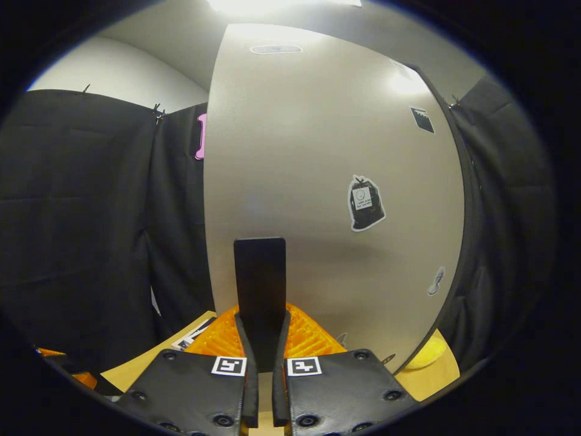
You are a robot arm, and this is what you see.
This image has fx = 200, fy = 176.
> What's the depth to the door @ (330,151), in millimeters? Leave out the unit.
149
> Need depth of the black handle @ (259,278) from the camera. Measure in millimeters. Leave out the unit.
113
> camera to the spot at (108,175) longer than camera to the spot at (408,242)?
Yes.
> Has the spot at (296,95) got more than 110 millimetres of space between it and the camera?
Yes.
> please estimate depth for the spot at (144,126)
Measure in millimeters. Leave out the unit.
584
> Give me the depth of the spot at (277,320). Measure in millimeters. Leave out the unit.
111
